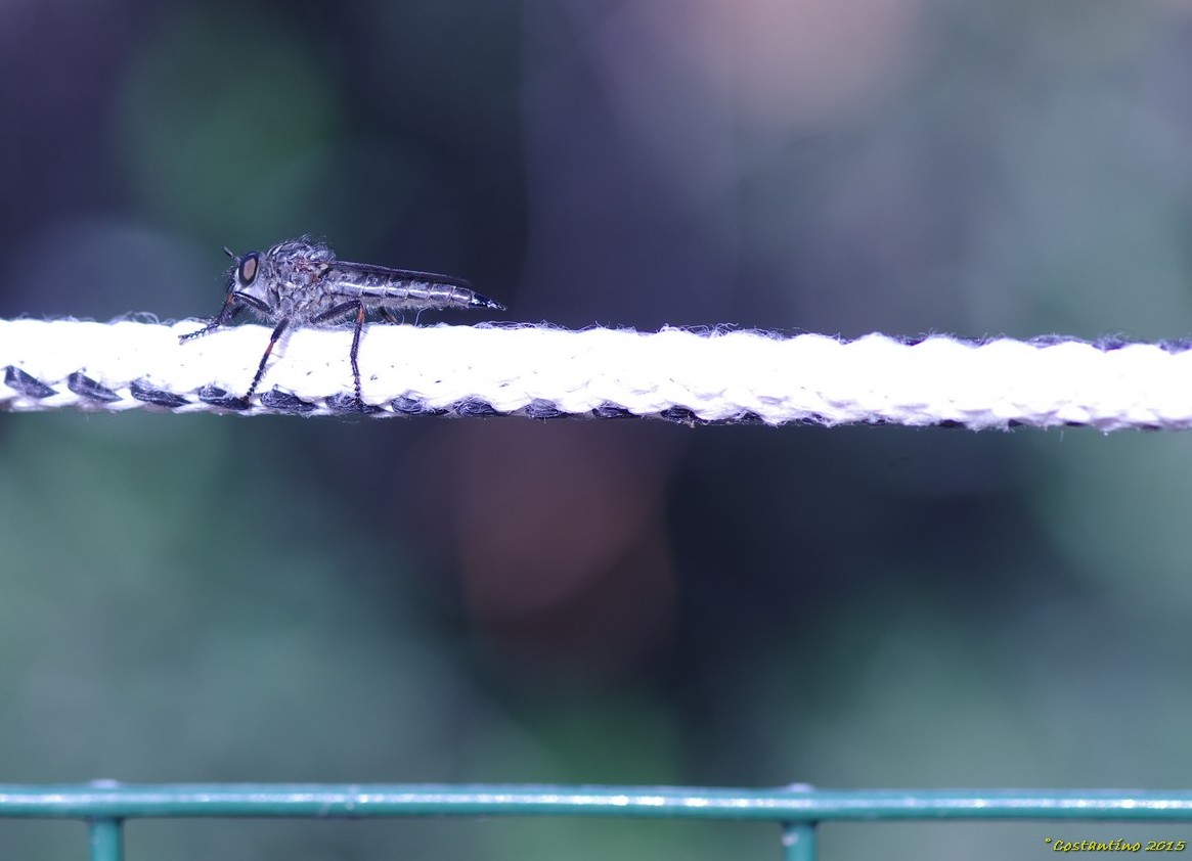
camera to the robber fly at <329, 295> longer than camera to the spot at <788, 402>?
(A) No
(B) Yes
B
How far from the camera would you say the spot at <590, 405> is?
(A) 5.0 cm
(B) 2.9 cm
A
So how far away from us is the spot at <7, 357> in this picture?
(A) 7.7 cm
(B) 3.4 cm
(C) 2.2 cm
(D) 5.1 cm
D
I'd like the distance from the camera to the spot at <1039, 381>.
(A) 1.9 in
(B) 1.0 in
A
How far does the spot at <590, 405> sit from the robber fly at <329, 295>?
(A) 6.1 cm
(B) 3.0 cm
B
